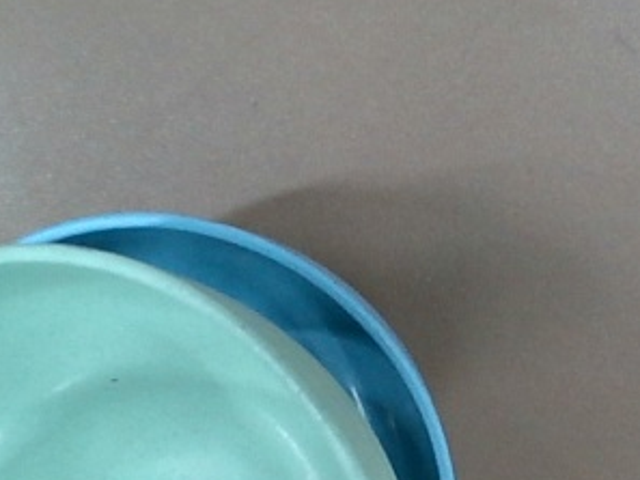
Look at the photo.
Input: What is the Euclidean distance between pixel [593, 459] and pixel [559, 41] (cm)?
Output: 11.2 cm or so.
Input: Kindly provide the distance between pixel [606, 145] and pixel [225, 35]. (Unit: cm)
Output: About 10.2 cm, straight-line.
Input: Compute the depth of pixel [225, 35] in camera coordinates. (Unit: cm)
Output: It's about 22.5 cm away.
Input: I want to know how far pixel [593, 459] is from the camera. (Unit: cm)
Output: Close to 21.6 cm.
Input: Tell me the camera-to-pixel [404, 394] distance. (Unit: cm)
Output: Looks like 18.6 cm.
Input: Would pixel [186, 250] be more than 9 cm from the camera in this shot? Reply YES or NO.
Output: YES.
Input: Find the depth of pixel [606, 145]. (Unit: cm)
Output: Depth: 20.6 cm.
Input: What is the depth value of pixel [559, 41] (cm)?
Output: It's roughly 20.5 cm from the lens.
